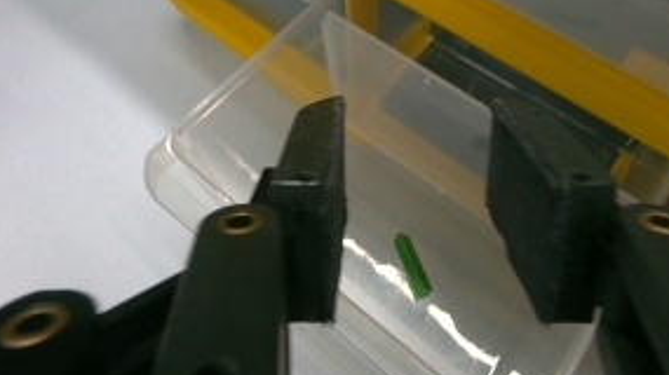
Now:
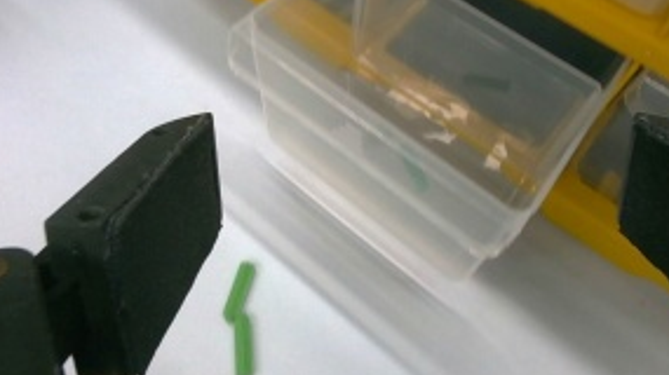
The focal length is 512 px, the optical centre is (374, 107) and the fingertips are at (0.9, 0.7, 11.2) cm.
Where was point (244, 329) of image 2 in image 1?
out of view
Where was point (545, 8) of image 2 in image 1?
[557, 91]
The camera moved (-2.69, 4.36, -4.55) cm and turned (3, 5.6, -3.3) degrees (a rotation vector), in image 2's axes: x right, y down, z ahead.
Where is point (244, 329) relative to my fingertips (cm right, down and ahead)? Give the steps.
Same point in image 1: out of view, so can't triangulate
Depth ≈ 21.6 cm
Right of the camera = (x − centre x) × depth / focal length = (244 − 374) × 21.6 / 512 = -5.5 cm
Down from the camera = (y − centre y) × depth / focal length = (329 − 107) × 21.6 / 512 = 9.4 cm
Offset = (right, down, depth) − fingertips = (-5.5, 9.4, 21.6) − (0.9, 0.7, 11.2) = (-6.4, 8.7, 10.4) cm
Between the fingers? no
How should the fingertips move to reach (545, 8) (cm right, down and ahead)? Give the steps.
Same point in image 1: (557, 91)
Lens distortion: small
With the camera's turn undone = (557, 91) rotated by (-3, -5.6, 3.3) degrees = (502, 127)
Shift in y = 127 − 8 = 119 px
Pixels from centre = 127 − 107 = 20 px
Depth = (focal length × move down − pixels from centre × move ahead) / shift = (512 × 4.36 − 20 × (-4.55)) / 119 = (2232.32 − (-91)) / 119 = 2323.32 / 119 = 19.5 cm
Right of the camera = (x − centre x) × depth / focal length = (545 − 374) × 19.5 / 512 = 6.5 cm
Down from the camera = (y − centre y) × depth / focal length = (8 − 107) × 19.5 / 512 = -3.8 cm
Offset = (right, down, depth) − fingertips = (6.5, -3.8, 19.5) − (0.9, 0.7, 11.2) = (5.6, -4.5, 8.3) cm
Between the fingers? no
